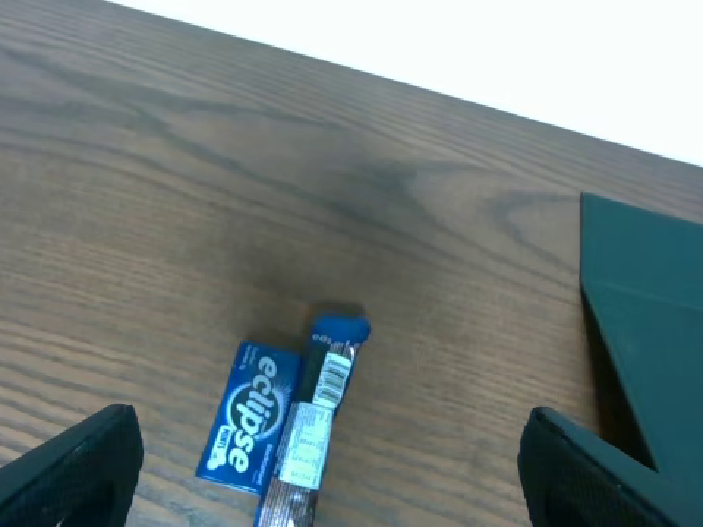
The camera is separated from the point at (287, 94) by 37.8 centimeters.
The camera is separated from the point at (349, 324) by 28.6 centimeters.
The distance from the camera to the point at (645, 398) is 32.0 centimeters.
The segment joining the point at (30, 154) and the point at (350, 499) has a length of 31.3 centimeters.
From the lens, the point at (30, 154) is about 32.0 centimeters away.
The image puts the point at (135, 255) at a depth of 30.4 centimeters.
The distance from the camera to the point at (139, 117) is 34.6 centimeters.
